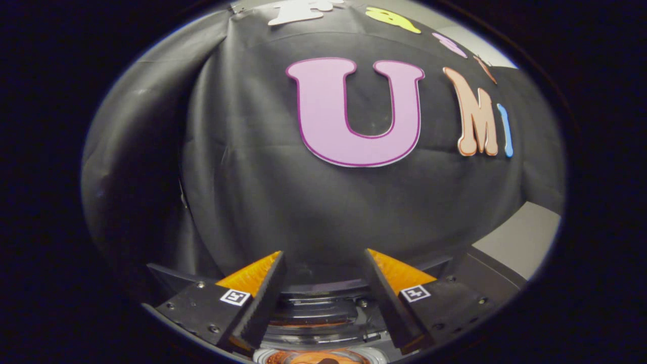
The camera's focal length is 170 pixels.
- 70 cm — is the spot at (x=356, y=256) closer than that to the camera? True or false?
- true
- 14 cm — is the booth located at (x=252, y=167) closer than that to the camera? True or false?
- false
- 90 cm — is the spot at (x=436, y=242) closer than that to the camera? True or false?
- true
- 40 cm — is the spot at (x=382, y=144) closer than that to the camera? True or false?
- true
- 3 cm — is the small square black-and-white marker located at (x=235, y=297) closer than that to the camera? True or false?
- false
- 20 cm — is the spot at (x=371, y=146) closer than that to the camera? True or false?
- false
